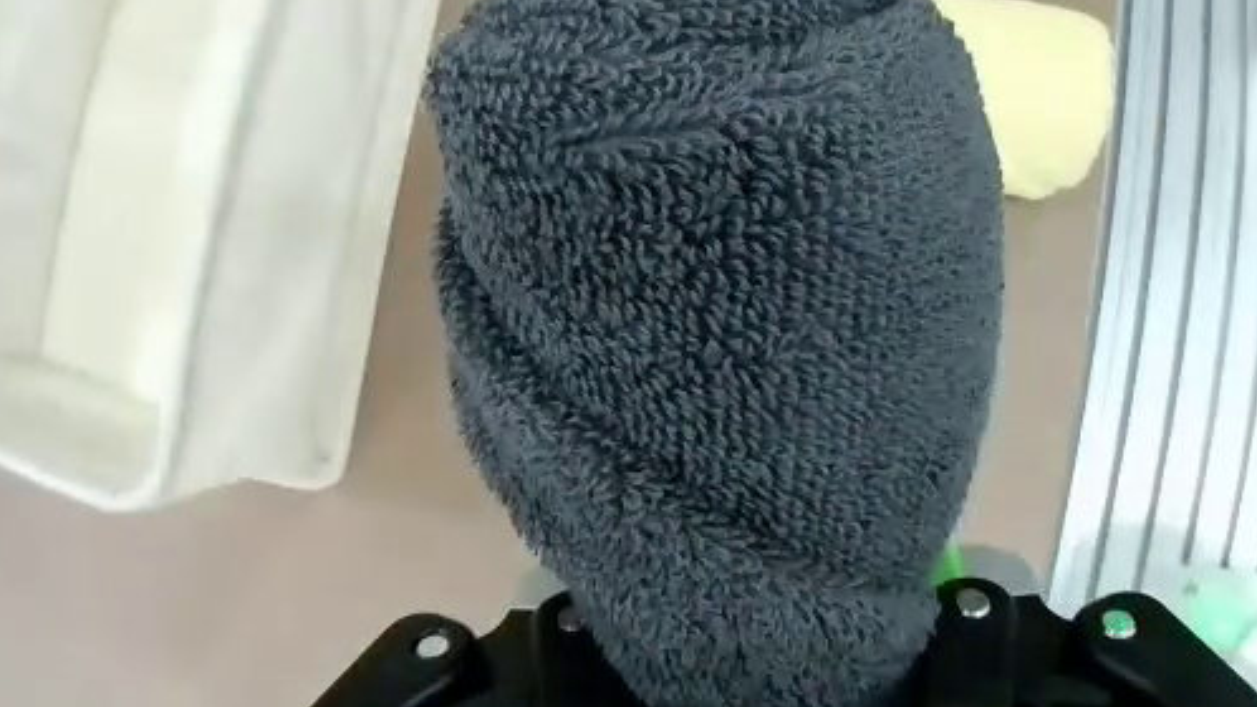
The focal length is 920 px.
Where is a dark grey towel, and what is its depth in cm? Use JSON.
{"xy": [713, 337], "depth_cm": 8.2}
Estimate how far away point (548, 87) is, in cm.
7.8
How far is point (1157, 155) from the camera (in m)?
0.546
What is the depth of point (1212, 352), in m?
0.524
